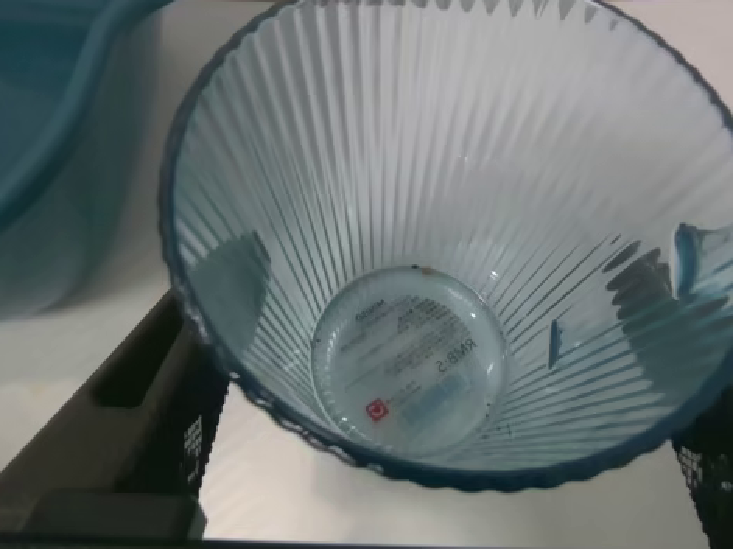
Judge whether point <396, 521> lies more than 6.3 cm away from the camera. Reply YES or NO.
YES
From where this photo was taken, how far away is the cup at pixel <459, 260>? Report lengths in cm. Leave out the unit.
15.7
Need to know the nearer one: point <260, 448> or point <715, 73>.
point <260, 448>
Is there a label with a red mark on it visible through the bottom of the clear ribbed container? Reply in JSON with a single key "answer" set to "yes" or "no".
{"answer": "yes"}
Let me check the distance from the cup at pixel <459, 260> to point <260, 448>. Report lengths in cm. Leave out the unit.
8.5
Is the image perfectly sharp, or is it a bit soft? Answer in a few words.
A bit soft and blurry
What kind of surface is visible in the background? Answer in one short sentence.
It is a plain, pale, whitish surface.
